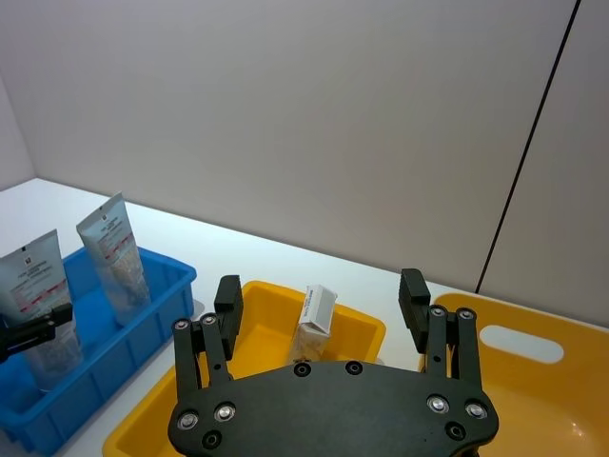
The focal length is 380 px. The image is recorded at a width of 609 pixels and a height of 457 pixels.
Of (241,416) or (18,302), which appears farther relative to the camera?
(18,302)

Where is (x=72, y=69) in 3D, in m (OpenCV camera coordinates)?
(-0.409, -0.279, 0.649)

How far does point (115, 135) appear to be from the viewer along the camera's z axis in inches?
27.19

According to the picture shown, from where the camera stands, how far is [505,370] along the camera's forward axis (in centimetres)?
41.9

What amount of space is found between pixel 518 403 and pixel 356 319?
0.204m

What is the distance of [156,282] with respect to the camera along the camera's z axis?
0.515 meters

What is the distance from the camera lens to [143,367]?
1.439 ft

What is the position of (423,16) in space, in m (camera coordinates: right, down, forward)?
(0.136, -0.245, 0.429)

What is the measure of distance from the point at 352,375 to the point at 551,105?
454 millimetres

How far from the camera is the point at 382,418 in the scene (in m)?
0.105

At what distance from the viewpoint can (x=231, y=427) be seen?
0.344 feet

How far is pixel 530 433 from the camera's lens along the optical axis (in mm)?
391

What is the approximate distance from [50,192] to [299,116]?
586 millimetres

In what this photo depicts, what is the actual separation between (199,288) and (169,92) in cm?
32.0

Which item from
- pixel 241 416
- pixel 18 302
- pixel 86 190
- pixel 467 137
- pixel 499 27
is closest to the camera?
pixel 241 416

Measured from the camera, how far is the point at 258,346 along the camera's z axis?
1.538ft

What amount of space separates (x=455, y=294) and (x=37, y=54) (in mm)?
788

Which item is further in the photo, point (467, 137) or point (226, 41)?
point (226, 41)

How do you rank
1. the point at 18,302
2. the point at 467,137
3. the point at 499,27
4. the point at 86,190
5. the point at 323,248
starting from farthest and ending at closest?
the point at 86,190 → the point at 323,248 → the point at 467,137 → the point at 499,27 → the point at 18,302

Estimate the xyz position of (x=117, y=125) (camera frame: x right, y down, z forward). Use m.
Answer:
(-0.345, -0.187, 0.678)

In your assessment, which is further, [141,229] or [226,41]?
[141,229]

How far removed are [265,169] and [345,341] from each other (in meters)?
0.306

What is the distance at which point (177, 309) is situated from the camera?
18.76 inches
